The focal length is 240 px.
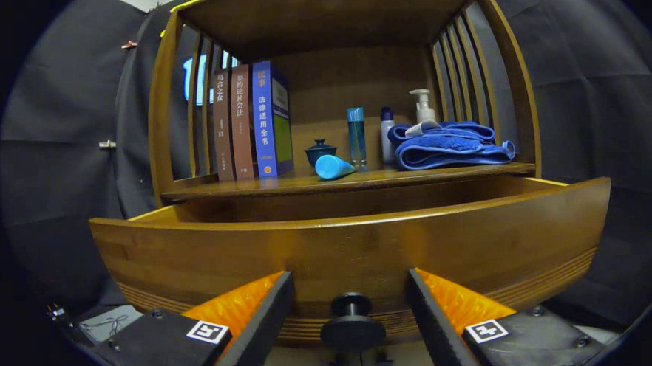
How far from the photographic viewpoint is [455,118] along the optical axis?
1.574 ft

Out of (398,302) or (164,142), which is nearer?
(398,302)

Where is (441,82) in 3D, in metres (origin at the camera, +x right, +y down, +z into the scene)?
(0.295, -0.304, 0.528)

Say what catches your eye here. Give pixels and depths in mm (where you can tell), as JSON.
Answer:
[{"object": "wooden cabinet", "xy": [345, 7], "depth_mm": 357}, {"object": "small lidded bowl", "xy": [320, 151]}, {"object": "folded blue towel", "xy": [450, 144], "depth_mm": 296}]

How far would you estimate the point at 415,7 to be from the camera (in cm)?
33.9

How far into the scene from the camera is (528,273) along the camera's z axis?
13.4 centimetres

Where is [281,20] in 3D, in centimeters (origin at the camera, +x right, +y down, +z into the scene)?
(-10.6, -38.8, 39.1)

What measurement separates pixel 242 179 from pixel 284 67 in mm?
390

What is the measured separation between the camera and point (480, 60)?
0.32 metres

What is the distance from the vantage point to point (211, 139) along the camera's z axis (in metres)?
0.45

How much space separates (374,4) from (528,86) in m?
0.34

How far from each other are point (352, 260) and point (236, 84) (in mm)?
460

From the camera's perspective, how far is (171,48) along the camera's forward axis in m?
0.27

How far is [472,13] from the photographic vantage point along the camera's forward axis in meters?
0.71

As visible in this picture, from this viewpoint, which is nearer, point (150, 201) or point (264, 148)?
point (264, 148)

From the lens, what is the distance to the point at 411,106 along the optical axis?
0.57m

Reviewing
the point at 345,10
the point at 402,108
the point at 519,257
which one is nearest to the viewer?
the point at 519,257

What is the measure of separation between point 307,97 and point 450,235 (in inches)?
22.01
